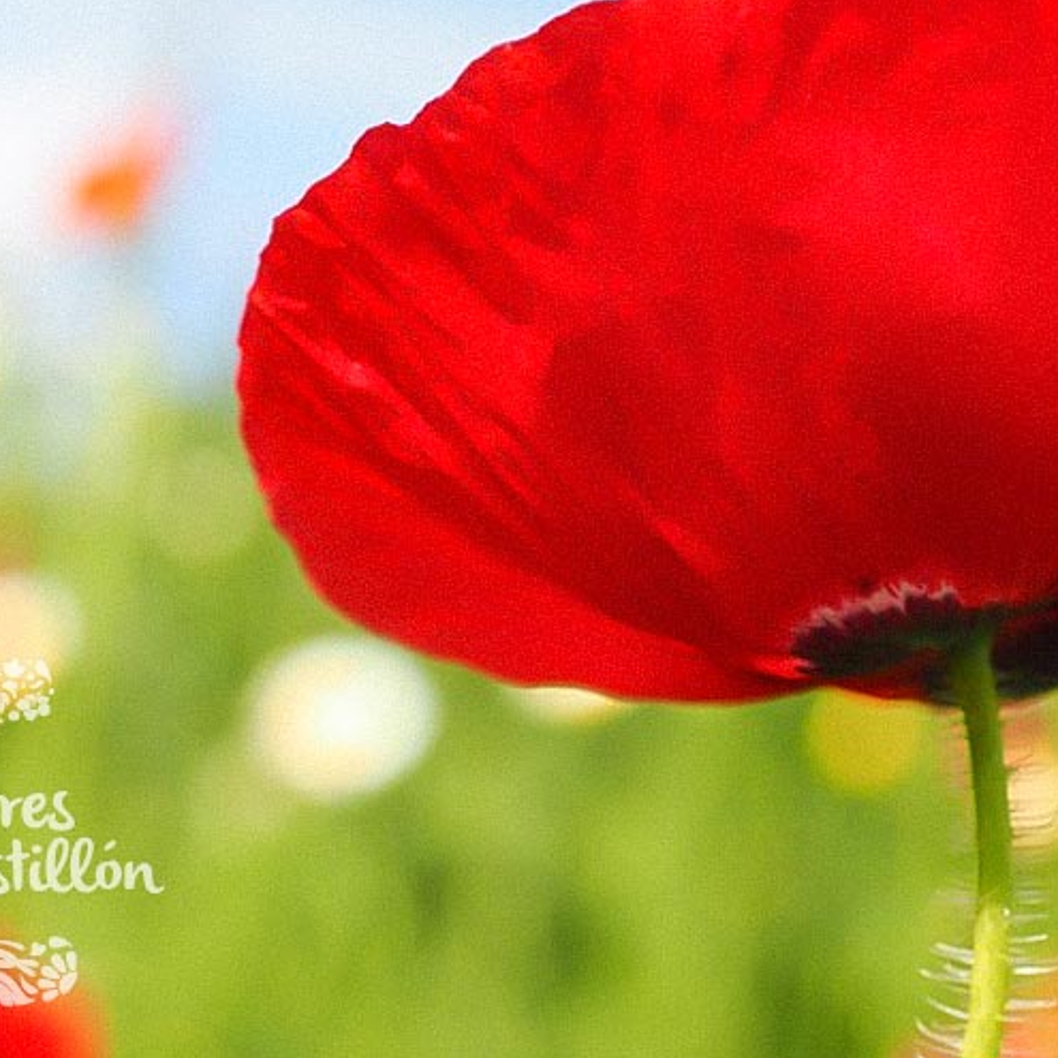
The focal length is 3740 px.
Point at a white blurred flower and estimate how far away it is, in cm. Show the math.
Pixel: (343, 717)
Opposite edges: (251, 732), (437, 699)
Span in pixels = sqrt((437 - 251)**2 + (732 - 699)**2) = 189 px
True span ~ 4.5 cm
Distance from the camera = focal length * true span / span in pixels = 3740 * 4.5 / 189 = 89.0 cm
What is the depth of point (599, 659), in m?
0.39
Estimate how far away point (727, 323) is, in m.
0.37
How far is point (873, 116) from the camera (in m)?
0.37
